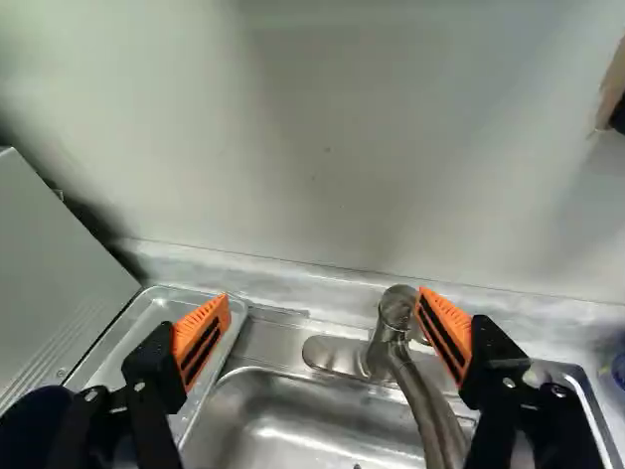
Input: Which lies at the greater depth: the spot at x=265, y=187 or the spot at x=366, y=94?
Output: The spot at x=265, y=187
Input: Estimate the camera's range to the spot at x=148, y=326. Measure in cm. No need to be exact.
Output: 47 centimeters
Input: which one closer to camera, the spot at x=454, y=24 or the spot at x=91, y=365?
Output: The spot at x=454, y=24
